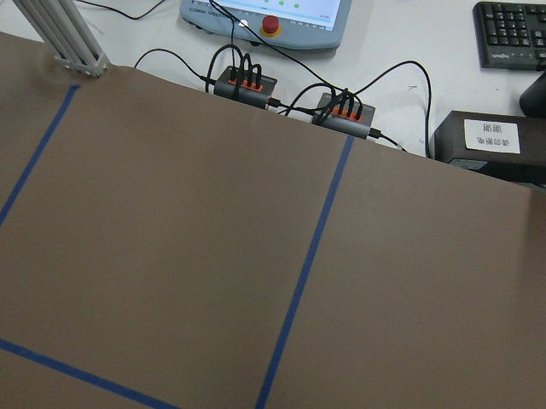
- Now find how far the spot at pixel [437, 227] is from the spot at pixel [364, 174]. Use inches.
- Close to 4.6 inches.
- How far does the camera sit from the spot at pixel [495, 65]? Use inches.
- 27.4 inches or so.
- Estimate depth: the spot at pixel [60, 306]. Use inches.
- It's roughly 18.9 inches from the lens.
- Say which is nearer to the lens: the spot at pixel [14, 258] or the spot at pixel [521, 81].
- The spot at pixel [14, 258] is nearer the lens.
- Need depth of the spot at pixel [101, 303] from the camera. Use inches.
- 19.0 inches from the camera.
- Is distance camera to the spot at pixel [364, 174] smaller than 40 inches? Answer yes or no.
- yes
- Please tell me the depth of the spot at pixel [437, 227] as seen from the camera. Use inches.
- 20.1 inches from the camera.
